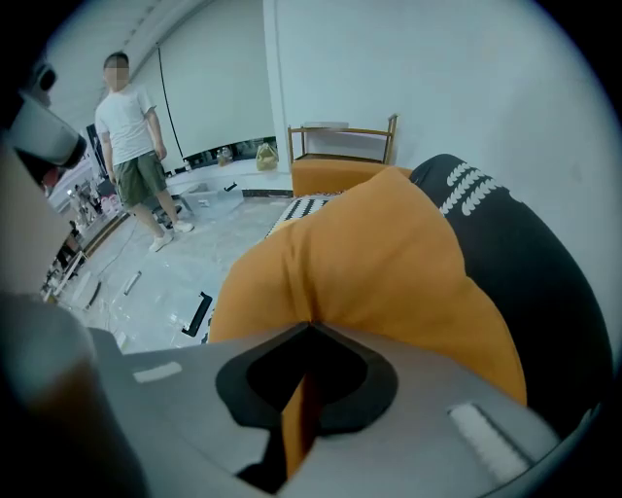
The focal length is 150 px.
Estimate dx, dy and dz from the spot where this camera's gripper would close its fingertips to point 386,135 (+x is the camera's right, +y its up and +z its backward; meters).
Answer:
(0.468, 0.731, -0.580)

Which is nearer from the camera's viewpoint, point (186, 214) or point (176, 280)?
point (176, 280)

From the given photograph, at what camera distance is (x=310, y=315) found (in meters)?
0.114

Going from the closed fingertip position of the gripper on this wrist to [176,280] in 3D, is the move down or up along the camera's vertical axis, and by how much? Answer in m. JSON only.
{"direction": "down", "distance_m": 0.173}

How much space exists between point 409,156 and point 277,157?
1143 millimetres

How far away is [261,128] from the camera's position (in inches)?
48.10

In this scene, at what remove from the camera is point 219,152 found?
1.440 metres

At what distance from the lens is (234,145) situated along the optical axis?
161.1 centimetres

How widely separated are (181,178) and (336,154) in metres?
2.353

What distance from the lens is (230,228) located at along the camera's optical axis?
1.239m

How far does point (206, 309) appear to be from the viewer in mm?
707

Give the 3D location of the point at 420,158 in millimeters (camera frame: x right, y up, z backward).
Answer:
(699, 574, -703)

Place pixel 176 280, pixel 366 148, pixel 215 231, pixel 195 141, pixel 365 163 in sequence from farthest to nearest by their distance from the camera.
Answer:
pixel 195 141 > pixel 215 231 > pixel 366 148 > pixel 176 280 > pixel 365 163

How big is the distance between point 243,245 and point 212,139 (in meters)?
1.548

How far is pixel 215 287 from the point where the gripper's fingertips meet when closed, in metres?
0.923

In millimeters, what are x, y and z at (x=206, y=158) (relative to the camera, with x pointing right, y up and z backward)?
(-1538, 1380, -1741)

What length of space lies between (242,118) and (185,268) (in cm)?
156.4

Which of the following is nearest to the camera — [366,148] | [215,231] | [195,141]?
[366,148]

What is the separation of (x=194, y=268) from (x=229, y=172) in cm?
118.6

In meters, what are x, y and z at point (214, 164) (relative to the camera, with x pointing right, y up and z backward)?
(-1.357, 1.219, -1.731)

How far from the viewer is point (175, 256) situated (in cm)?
102.8

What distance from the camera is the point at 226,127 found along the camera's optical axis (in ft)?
4.122

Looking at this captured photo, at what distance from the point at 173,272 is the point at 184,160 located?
1.965 metres

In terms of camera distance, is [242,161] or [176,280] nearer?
[176,280]

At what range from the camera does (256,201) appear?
157.1cm

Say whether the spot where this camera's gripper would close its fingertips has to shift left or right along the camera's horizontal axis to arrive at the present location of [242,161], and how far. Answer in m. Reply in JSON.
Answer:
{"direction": "left", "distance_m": 0.815}

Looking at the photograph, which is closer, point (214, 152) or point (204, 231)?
point (204, 231)
